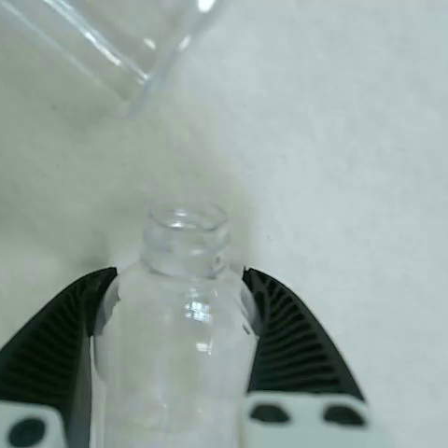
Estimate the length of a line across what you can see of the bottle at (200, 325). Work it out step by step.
True size ≈ 4.2 cm
Edge pixels: (95, 325), (258, 326)
Apparent size = sqrt((258 - 95)^2 + (326 - 325)^2) = 163 px
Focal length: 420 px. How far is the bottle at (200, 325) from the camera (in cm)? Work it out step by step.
Distance from the camera = focal length * true size / apparent size = 420 * 4.2 / 163 = 10.8 cm
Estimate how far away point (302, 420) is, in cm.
7.3
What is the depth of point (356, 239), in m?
0.124
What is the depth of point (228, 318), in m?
0.106
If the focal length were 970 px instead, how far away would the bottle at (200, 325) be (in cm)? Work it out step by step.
Distance from the camera = focal length * true size / apparent size = 970 * 4.2 / 163 = 25.0 cm
